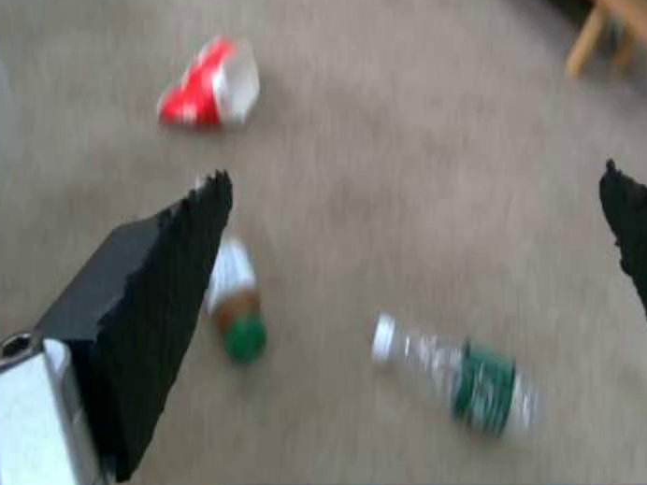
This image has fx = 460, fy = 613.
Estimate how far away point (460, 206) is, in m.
0.686
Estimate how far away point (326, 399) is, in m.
0.467
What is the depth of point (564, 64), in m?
1.049
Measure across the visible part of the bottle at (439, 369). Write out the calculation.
True size ~ 20.2 cm
Opposite edges: (373, 340), (536, 414)
Size in the image = sqrt((536 - 373)**2 + (414 - 340)**2) = 179 px
